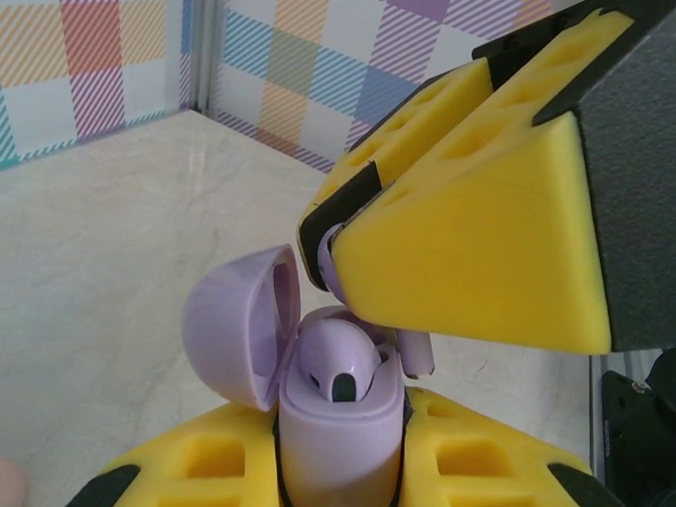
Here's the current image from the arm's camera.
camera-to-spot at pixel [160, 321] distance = 416 mm
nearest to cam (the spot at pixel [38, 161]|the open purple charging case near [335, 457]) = the open purple charging case near [335, 457]
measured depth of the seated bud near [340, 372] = 67 mm
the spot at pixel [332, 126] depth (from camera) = 760 mm
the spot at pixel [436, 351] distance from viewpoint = 474 mm
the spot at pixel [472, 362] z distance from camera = 474 mm
